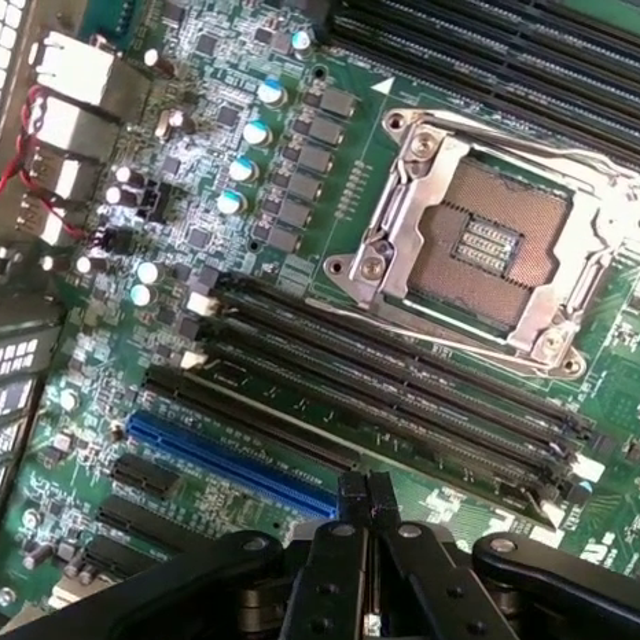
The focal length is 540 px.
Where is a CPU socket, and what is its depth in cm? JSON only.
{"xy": [497, 227], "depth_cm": 19.0}
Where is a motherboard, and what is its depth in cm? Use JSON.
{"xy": [382, 246], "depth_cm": 19.5}
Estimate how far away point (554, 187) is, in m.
0.187
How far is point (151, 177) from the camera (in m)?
0.194
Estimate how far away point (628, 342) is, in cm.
19.2
